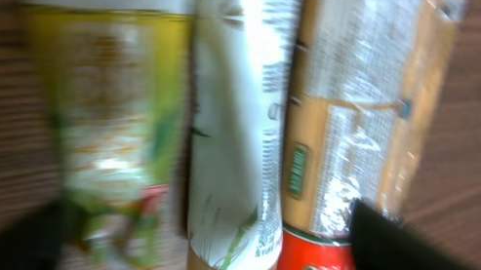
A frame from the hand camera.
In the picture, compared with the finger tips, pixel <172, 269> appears lower.
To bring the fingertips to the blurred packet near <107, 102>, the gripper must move 3.0 centimeters left, 2.6 centimeters up and 2.4 centimeters forward.
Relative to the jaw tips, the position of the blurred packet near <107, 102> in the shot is higher.
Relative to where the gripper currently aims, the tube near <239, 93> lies 1.5 centimeters right and 2.4 centimeters up.
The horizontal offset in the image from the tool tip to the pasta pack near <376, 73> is 8.0 centimeters right.
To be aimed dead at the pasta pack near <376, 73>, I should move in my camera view up.
